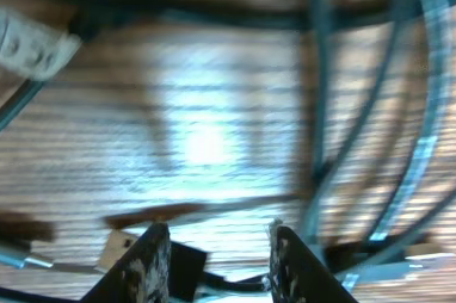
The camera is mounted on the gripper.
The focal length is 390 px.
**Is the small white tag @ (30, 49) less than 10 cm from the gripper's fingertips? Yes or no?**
Yes.

